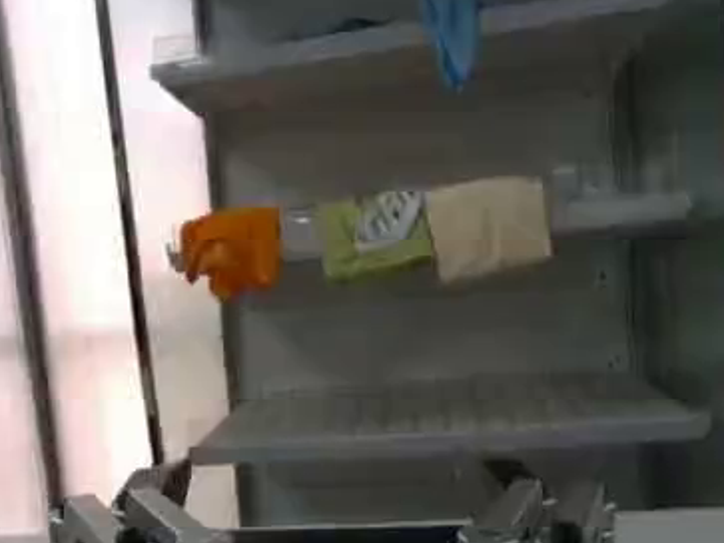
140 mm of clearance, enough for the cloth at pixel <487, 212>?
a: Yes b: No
b
